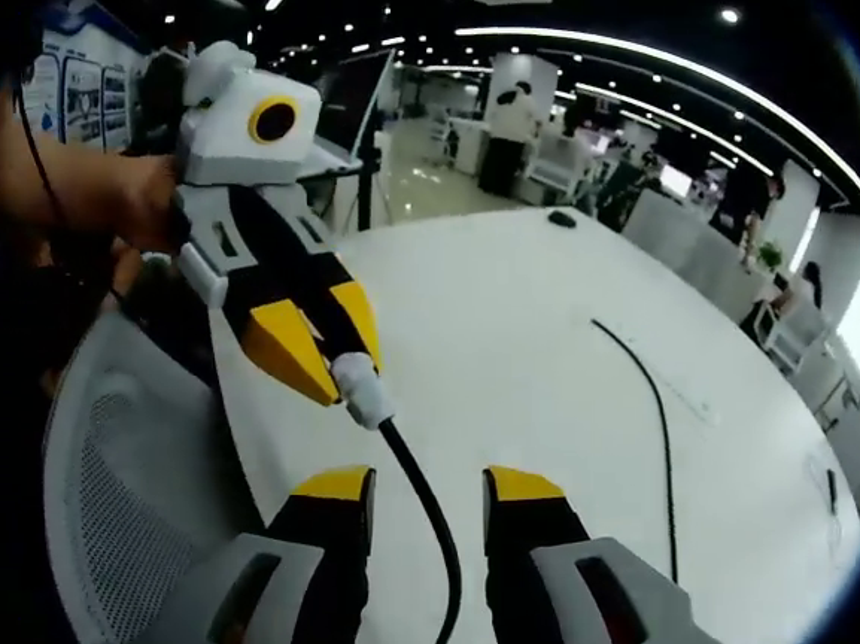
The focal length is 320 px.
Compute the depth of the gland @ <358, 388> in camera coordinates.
Around 114mm.
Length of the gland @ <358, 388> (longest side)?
Around 31mm.
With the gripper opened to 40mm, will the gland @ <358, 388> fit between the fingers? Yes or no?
Yes.
